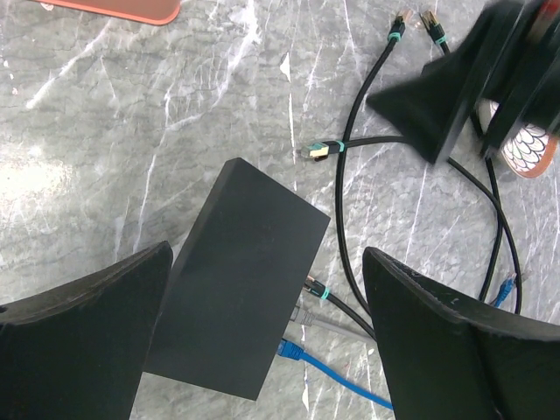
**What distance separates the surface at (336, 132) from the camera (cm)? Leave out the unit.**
33.4

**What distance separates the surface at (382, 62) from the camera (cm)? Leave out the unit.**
35.9

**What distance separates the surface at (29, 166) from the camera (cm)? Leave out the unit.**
20.7

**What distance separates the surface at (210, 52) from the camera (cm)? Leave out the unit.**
26.7

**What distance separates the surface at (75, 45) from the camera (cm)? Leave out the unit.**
22.0

